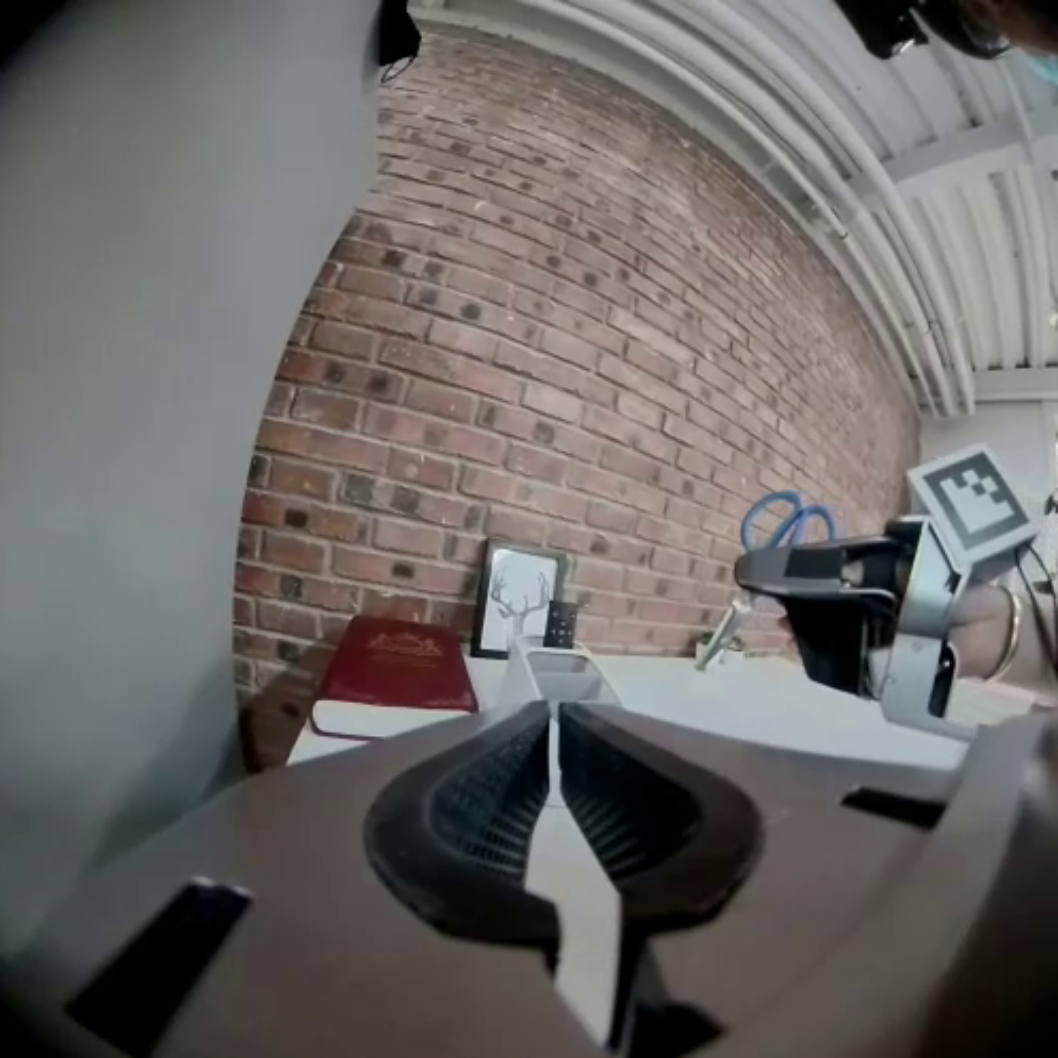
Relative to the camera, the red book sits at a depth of 337 mm.
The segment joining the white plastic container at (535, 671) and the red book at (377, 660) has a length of 186 mm.
